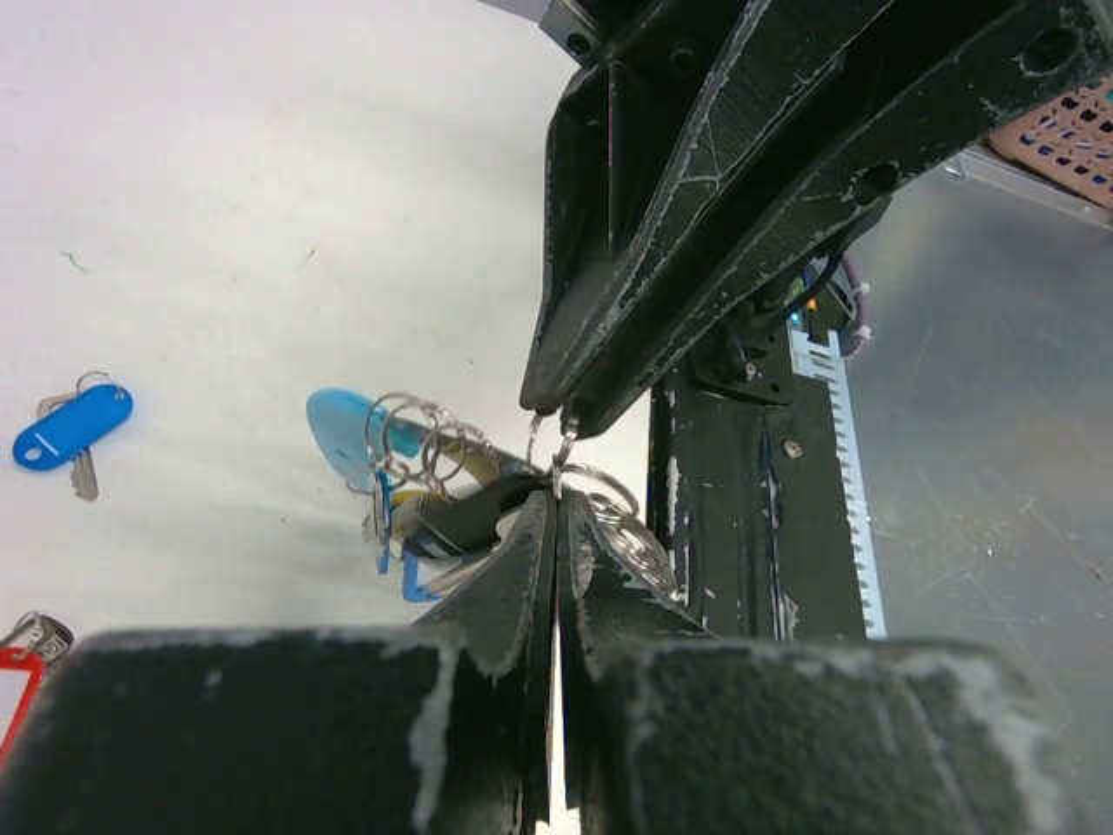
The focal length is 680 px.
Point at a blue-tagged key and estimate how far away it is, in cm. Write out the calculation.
Pixel: (98, 409)
Endpoints: (59, 408), (86, 446)
Size in the image = sqrt((86 - 59)^2 + (446 - 408)^2) = 47 px
Physical size: about 2.1 cm
Distance = focal length * physical size / size in the image = 680 * 2.1 / 47 = 30.4 cm
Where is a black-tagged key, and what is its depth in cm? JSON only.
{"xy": [458, 529], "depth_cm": 16.2}
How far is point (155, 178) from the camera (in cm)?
36.7
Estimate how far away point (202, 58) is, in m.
0.424
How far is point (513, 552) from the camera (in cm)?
10.5
